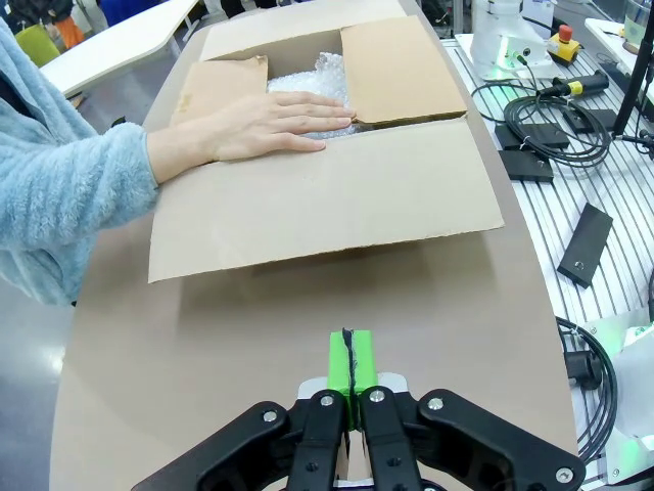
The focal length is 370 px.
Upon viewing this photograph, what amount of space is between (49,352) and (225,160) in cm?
183.5

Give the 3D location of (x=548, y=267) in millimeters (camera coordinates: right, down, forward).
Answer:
(343, 28, 497)

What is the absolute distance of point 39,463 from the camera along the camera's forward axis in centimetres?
116.9

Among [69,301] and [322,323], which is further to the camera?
[69,301]

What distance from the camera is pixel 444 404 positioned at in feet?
0.315

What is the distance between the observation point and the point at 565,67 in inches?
28.86

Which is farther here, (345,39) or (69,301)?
(69,301)

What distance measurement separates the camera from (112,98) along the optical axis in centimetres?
269.8

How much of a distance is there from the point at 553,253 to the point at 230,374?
19.57 inches

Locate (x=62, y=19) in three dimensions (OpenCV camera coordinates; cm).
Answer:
(-313.0, -273.7, 296.7)

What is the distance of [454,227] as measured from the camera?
0.942ft

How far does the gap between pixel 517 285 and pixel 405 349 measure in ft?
0.447

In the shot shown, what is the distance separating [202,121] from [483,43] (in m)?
0.714

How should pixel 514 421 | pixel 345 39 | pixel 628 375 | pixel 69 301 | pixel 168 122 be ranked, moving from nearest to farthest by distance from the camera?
pixel 514 421 < pixel 628 375 < pixel 345 39 < pixel 69 301 < pixel 168 122

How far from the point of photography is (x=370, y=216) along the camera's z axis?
12.14 inches

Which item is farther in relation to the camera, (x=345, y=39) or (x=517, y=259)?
(x=345, y=39)

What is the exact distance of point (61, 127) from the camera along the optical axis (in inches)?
18.72

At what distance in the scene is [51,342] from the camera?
4.977 ft

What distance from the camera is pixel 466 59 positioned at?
812mm

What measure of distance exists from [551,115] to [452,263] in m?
0.541

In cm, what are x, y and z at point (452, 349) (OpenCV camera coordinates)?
(12.1, 9.5, 32.9)

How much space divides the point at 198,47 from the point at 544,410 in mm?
985

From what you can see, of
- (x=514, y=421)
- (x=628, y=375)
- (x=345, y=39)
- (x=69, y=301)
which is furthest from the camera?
(x=69, y=301)
